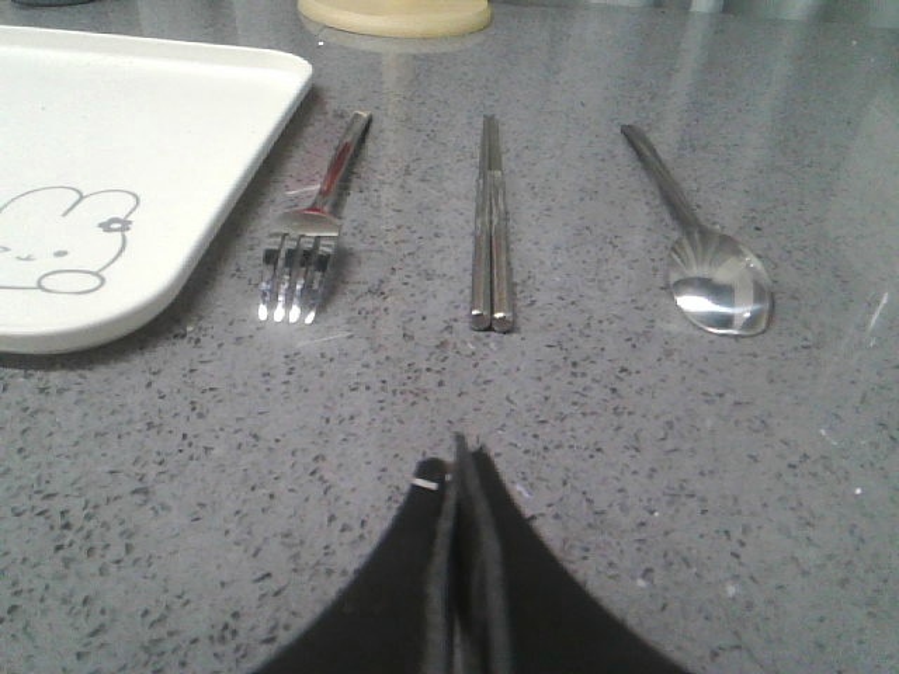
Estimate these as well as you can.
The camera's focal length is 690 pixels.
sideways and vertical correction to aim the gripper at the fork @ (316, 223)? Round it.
left by 5 cm, up by 2 cm
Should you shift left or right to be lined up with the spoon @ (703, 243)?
right
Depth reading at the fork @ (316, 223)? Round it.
24 cm
